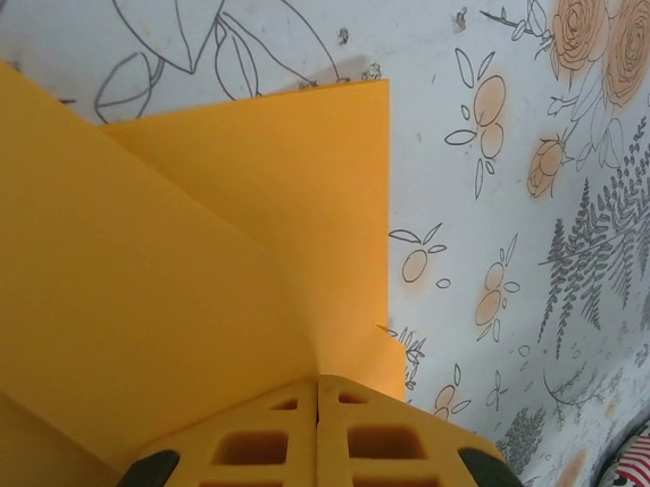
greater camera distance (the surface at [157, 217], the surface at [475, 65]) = surface at [475, 65]
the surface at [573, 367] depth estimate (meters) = 0.21
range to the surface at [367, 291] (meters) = 0.10
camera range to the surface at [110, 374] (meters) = 0.06
